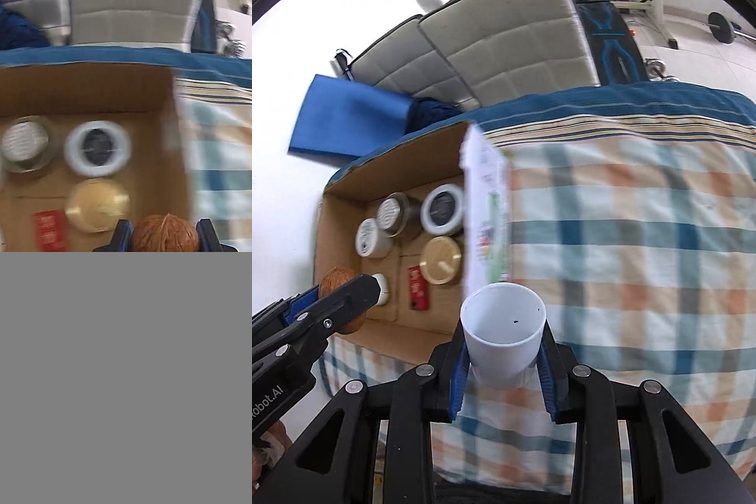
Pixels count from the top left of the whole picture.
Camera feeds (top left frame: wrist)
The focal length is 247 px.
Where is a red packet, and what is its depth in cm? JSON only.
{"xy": [51, 238], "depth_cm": 27.8}
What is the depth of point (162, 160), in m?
0.325
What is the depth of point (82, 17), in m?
0.631
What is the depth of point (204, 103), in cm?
37.6
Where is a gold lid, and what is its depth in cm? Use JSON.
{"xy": [97, 206], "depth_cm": 27.9}
